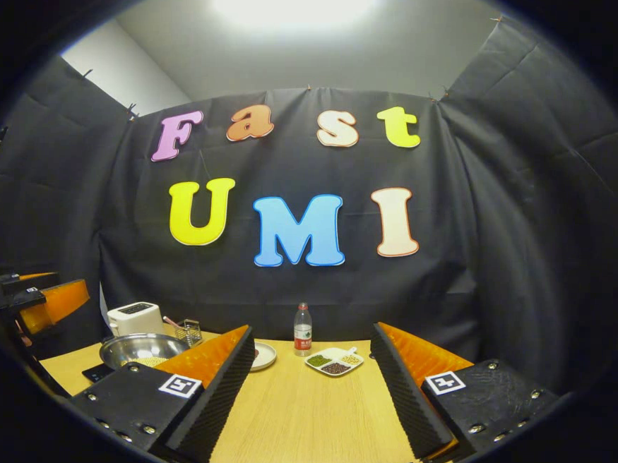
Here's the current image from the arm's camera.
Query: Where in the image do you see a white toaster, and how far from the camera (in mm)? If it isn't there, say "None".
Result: (x=136, y=317), 552 mm
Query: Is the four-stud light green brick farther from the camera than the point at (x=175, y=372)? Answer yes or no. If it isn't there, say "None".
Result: None
